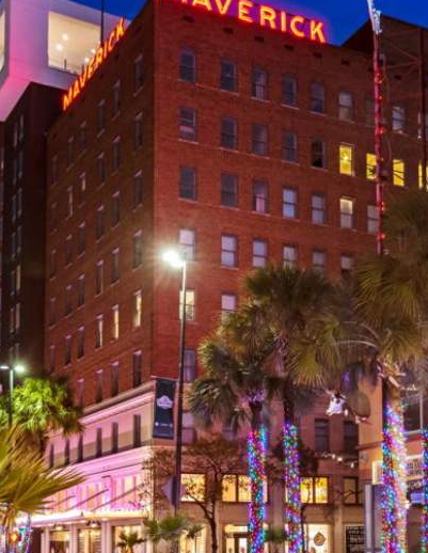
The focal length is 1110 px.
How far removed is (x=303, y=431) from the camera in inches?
2534

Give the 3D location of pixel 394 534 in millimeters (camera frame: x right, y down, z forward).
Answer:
(3970, 5672, 24497)

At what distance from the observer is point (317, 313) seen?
26735mm

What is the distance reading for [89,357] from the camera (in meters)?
71.7

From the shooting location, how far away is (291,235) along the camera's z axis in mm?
66759

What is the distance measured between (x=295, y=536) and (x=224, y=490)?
32.2m

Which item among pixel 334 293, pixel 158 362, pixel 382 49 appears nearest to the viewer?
pixel 334 293

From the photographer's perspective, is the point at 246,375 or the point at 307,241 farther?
the point at 307,241

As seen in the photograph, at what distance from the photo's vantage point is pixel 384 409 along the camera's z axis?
2555cm

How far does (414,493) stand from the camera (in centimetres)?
3698

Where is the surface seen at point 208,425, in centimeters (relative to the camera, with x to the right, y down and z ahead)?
(-18, 499, 3738)

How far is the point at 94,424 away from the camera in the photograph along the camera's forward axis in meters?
69.5

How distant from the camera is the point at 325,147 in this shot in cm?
6875

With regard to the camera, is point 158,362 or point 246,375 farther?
point 158,362

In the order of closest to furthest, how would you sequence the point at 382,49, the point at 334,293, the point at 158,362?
1. the point at 334,293
2. the point at 158,362
3. the point at 382,49

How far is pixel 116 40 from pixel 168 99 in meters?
9.70

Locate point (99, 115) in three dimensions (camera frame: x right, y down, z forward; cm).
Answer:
(-736, -1035, 7171)

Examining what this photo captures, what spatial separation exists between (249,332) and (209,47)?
37.7 m

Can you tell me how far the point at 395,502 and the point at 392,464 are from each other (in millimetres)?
887

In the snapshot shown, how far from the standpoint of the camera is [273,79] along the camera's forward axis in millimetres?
67568

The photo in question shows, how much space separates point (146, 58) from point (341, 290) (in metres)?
39.1

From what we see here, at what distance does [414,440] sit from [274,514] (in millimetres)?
22931

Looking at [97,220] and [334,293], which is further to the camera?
[97,220]
